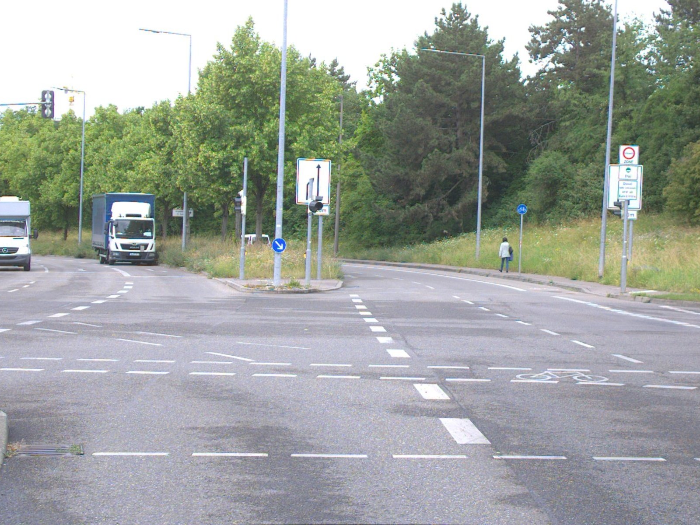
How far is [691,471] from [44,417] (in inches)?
207

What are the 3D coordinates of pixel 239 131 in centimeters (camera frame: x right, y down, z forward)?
(-453, -533, 6167)

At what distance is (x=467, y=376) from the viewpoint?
16670mm

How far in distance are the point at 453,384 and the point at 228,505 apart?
719 centimetres

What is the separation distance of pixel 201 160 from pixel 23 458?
61.4 meters

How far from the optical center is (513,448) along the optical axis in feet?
35.2

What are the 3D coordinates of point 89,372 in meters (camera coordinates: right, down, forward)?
(-2.86, 1.20, 16.49)

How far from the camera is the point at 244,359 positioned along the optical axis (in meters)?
18.7

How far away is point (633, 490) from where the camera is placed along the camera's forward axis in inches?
359

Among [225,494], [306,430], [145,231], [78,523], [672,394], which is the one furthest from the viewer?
[145,231]

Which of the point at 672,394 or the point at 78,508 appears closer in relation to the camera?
the point at 78,508

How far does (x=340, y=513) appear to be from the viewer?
8323 mm

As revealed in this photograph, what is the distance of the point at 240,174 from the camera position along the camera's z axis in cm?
6172

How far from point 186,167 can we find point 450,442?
217 ft

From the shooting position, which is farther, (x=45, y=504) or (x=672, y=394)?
(x=672, y=394)

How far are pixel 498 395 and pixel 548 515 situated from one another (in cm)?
636

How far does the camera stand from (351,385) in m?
15.4

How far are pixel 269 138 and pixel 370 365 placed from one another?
43.1 metres

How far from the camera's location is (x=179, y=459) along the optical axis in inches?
401

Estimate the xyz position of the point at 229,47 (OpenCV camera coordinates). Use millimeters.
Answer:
(-5029, -8932, 62522)

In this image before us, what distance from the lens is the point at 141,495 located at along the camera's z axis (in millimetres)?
8657

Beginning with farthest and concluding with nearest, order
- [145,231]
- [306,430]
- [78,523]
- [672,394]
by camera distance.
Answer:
[145,231], [672,394], [306,430], [78,523]

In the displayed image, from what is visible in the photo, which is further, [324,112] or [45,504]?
[324,112]
